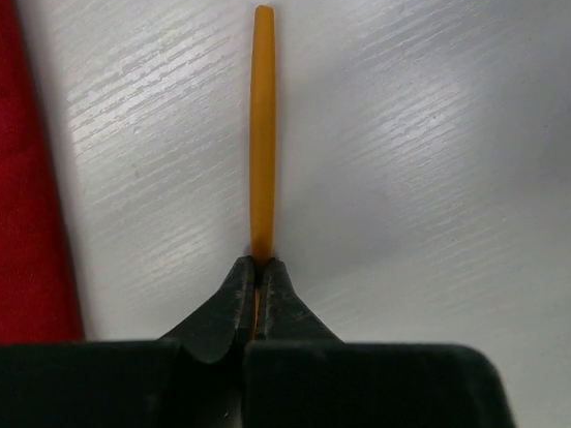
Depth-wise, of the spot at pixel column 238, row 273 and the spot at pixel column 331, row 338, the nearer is the spot at pixel column 331, row 338.
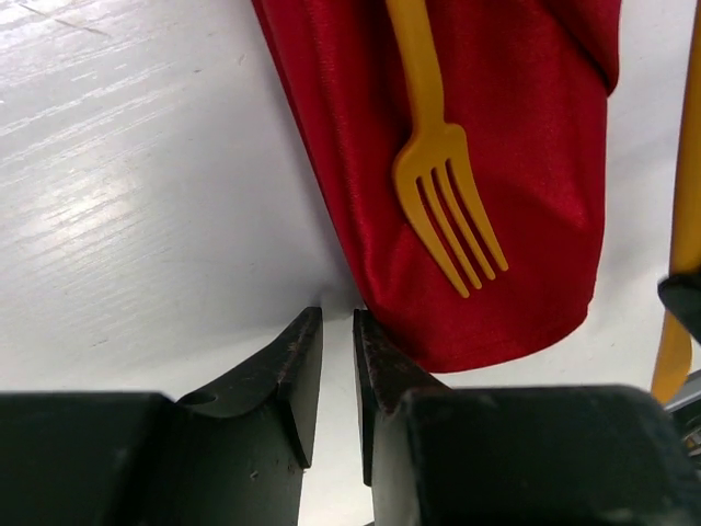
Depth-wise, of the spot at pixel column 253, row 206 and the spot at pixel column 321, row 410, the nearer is the spot at pixel column 253, row 206.
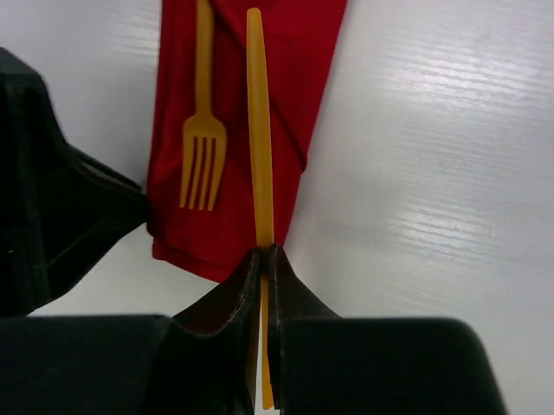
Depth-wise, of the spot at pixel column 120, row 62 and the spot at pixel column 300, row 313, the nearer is the spot at pixel column 300, row 313.
